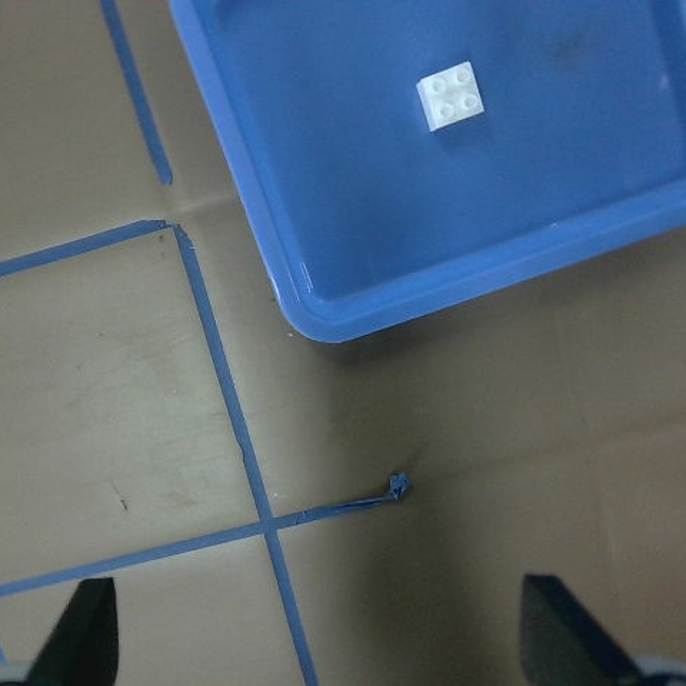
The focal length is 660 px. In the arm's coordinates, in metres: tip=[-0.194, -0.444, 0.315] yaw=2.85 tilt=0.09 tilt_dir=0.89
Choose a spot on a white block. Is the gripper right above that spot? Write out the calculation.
White block: at (449, 93)
Where the gripper would land: (303, 341)
Gap right in the picture: about 0.093 m
Gap up in the picture: about 0.165 m
Picture right, in the arm's axes = (cos(yaw), sin(yaw)) = (cos(2.85), sin(2.85)) = (-0.958, 0.287)
Picture up, in the arm's axes = (-sin(yaw), cos(yaw)) = (-0.287, -0.958)
Move = gap right * picture right + gap up * picture up = 0.093 * (-0.958, 0.287) + 0.165 * (-0.287, -0.958) = (-0.136, -0.131) m
New position = tip + move = (-0.194, -0.444) + (-0.136, -0.131) = (-0.330, -0.575) m
Distance to move = sqrt((-0.136)^2 + (-0.131)^2) = 0.189 m
Lined up (within 0.02 m)? 0.189 >= 0.02, so no
